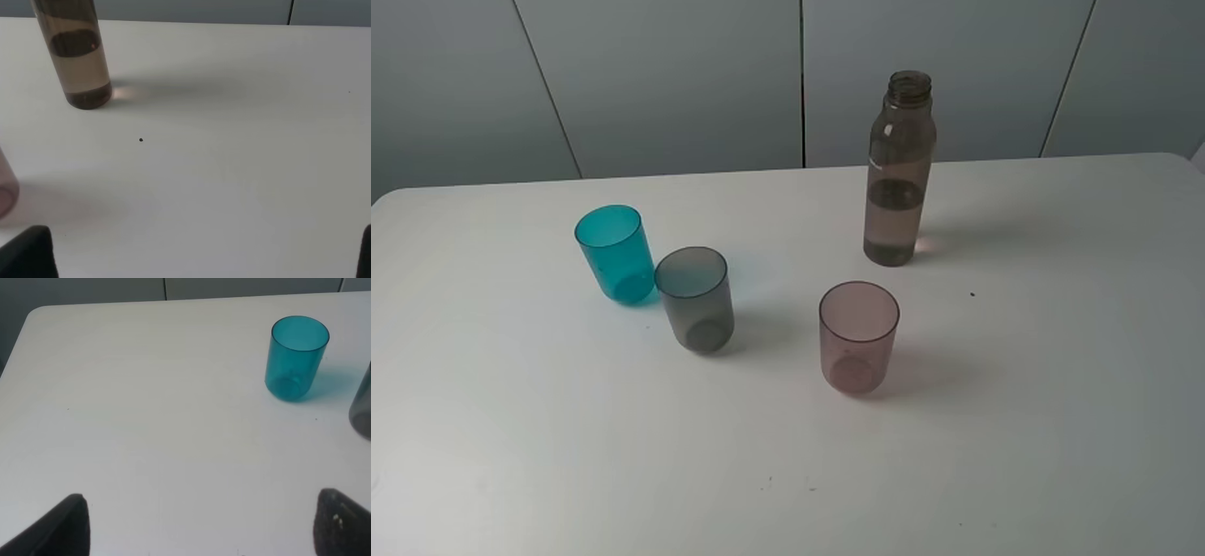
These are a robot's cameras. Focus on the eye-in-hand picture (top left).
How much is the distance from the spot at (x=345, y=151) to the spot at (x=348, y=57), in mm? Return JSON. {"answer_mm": 214}
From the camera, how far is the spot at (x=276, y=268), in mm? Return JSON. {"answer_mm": 327}
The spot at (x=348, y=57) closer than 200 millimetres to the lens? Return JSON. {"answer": false}
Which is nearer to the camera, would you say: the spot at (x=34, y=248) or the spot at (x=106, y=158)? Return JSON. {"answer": "spot at (x=34, y=248)"}
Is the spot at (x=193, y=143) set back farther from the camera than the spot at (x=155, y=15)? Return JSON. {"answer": false}
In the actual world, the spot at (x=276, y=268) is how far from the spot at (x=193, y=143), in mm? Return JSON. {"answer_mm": 174}
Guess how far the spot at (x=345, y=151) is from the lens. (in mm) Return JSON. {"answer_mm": 418}
